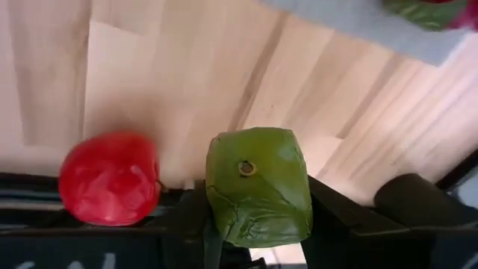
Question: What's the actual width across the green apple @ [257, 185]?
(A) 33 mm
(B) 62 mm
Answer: (A) 33 mm

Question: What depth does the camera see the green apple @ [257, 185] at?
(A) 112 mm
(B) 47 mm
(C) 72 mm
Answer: (C) 72 mm

